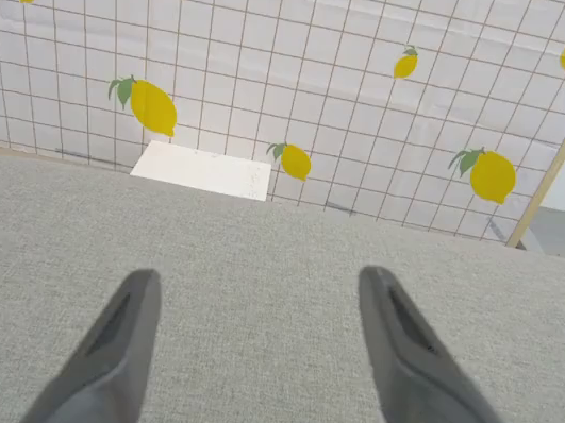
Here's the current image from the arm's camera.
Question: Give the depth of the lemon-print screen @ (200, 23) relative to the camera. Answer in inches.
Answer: 31 inches.

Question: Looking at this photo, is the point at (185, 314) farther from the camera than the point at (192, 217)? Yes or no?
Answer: No.

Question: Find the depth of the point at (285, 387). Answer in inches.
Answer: 10 inches.

